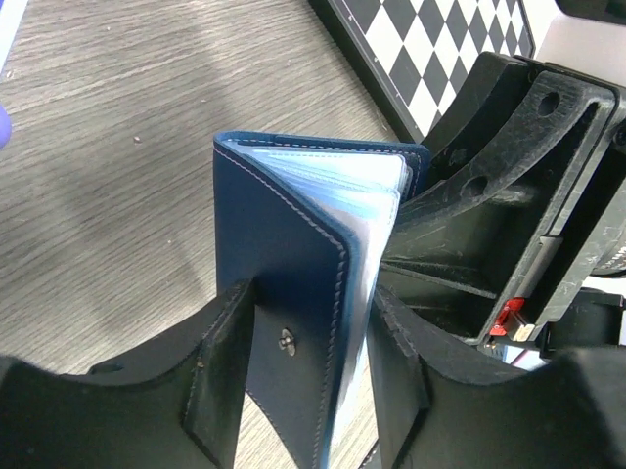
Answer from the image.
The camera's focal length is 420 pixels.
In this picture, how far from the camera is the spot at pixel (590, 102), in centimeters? 12.1 centimeters.
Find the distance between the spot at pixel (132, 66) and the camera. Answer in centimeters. 20.0 centimeters.
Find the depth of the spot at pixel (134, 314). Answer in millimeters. 206 millimeters.
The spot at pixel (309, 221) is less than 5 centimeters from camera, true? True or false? False.
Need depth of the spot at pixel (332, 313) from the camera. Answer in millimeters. 112 millimeters.
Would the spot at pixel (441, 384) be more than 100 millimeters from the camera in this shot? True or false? False.
